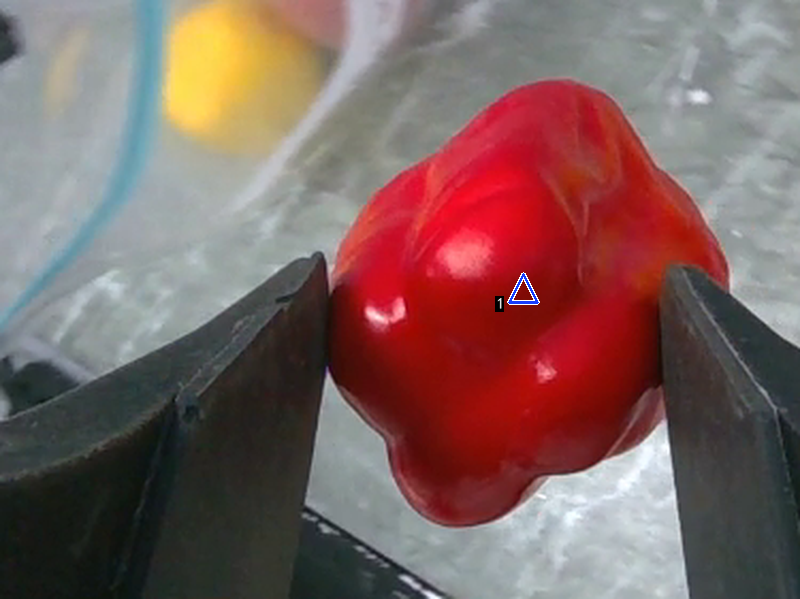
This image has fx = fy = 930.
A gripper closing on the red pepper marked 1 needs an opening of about 6.4 cm.
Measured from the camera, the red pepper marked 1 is 12.7 cm away.
